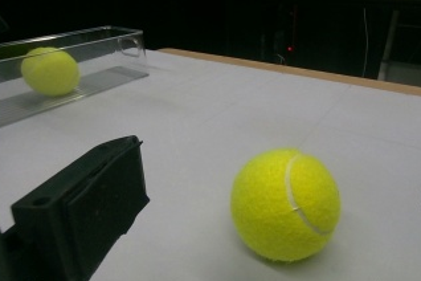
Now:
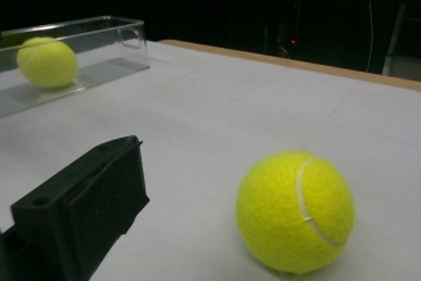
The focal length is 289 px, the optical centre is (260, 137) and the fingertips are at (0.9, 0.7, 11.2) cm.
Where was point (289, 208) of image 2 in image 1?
[279, 199]
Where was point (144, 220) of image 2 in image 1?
[145, 219]
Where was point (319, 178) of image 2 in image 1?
[306, 172]
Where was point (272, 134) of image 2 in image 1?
[266, 136]
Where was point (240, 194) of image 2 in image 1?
[234, 188]
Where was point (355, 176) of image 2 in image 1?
[345, 175]
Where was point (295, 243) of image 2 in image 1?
[284, 231]
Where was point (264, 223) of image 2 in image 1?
[255, 213]
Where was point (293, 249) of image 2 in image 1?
[282, 237]
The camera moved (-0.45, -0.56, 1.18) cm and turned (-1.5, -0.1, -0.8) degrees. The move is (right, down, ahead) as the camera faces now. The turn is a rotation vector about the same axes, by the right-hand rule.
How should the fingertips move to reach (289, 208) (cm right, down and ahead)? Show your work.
Match in image 1: (279, 199)
Lens distortion: small
With the camera's turn undone = (279, 199) rotated by (1.5, 0.1, 0.8) degrees = (279, 191)
Disparity in y = 191 - 208 = -17 px
Pixels from centre = 191 - 137 = 54 px
Depth = (focal length * move down - pixels from centre * move ahead) / disparity = (289 * (-0.56) - 54 * 1.18) / (-17) = (-161.84 - 63.72) / (-17) = -225.56 / (-17) = 13.3 cm
Right of the camera = (x - centre x) * depth / focal length = (289 - 260) * 13.3 / 289 = 1.3 cm
Down from the camera = (y - centre y) * depth / focal length = (208 - 137) * 13.3 / 289 = 3.3 cm
From the fingertips = (right, down, depth) - fingertips = (1.3, 3.3, 13.3) - (0.9, 0.7, 11.2) = (0.4, 2.6, 2.1) cm
Between the fingers? no
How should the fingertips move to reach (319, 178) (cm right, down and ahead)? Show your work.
Match in image 1: (306, 172)
Lens distortion: small
With the camera's turn undone = (306, 172) rotated by (1.5, 0.1, 0.8) degrees = (306, 165)
Disparity in x = 306 - 319 = -13 px
Pixels from centre = 306 - 260 = 46 px
Depth = (focal length * move right - pixels from centre * move ahead) / disparity = (289 * (-0.45) - 46 * 1.18) / (-13) = (-130.05 - 54.28) / (-13) = -184.33 / (-13) = 14.2 cm
Right of the camera = (x - centre x) * depth / focal length = (319 - 260) * 14.2 / 289 = 2.9 cm
Down from the camera = (y - centre y) * depth / focal length = (178 - 137) * 14.2 / 289 = 2.0 cm
From the fingertips = (right, down, depth) - fingertips = (2.9, 2.0, 14.2) - (0.9, 0.7, 11.2) = (2.0, 1.3, 3.0) cm
Between the fingers? no
